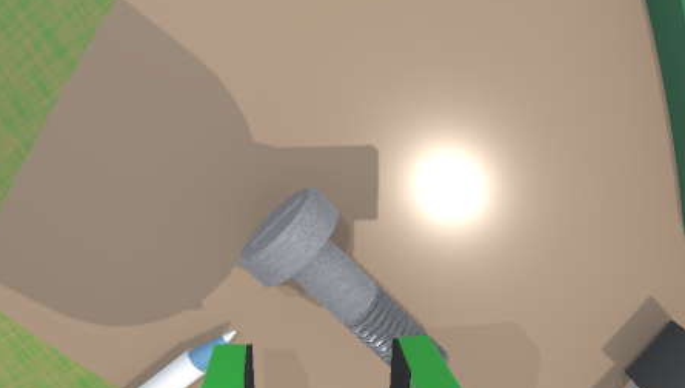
the depth at the bolt at (325, 271) (meters)?
Answer:
0.169
If I'm looking through this camera, how far away is point (385, 368) (meters)?
Answer:
0.206
What distance separates point (382, 73) from the bolt at (325, 271) (meters)?
Answer:
0.061
Which of the two, point (496, 356) or point (345, 26), is further from the camera?
Answer:
point (496, 356)
point (604, 71) further than 0.3 m from cam
Answer:
No.
How far back from the lens is point (103, 165) (meters)?
Answer:
0.176
Distance, point (103, 165) to point (345, 26) (meters)?
Answer:
0.085
